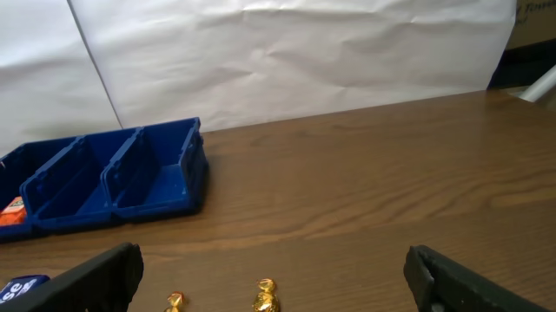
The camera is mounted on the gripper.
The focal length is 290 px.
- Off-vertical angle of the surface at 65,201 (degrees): 4
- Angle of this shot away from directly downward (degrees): 60
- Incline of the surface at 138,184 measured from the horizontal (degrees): 87
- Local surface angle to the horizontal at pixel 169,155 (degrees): 86
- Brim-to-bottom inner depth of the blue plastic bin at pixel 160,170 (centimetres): 7.8
